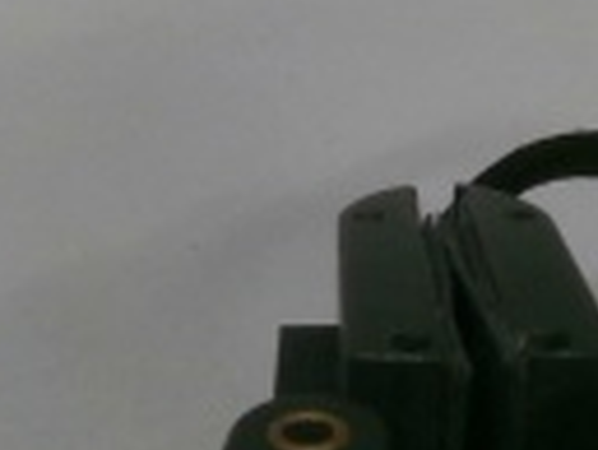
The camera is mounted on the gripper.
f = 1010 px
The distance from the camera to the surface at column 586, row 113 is 16.9 centimeters.
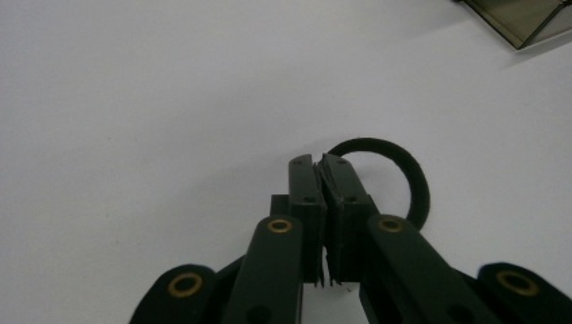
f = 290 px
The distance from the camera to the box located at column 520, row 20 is 17.6 centimeters.
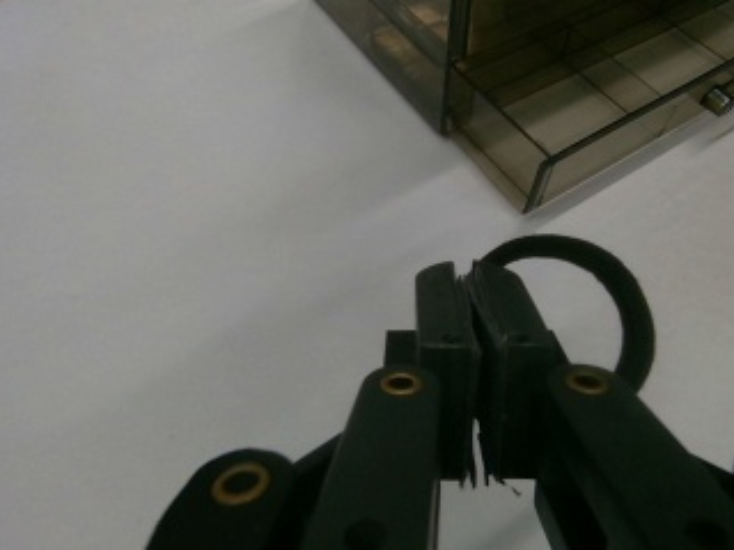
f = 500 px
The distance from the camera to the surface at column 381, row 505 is 5.1 centimeters.
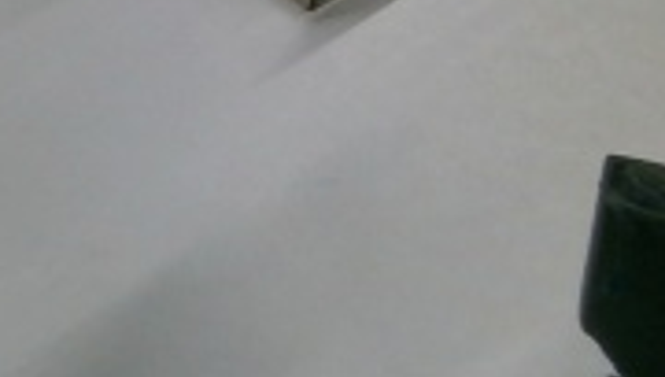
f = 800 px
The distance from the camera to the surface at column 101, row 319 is 14.1 centimeters.
